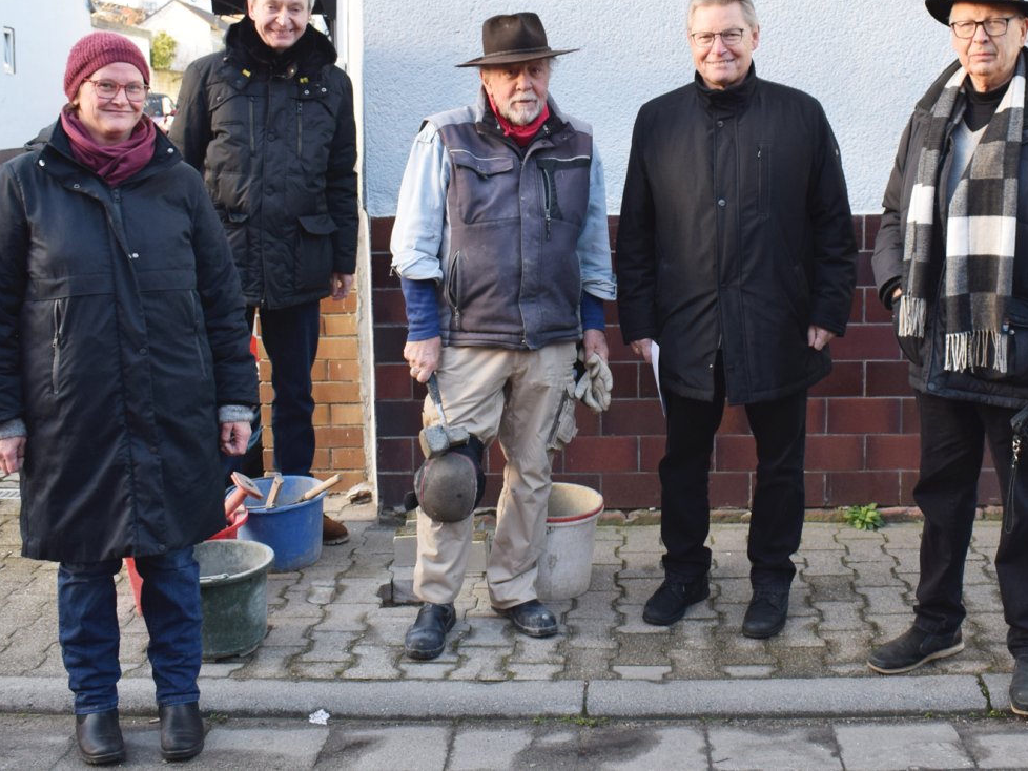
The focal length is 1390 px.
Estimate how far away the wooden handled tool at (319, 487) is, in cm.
523.8
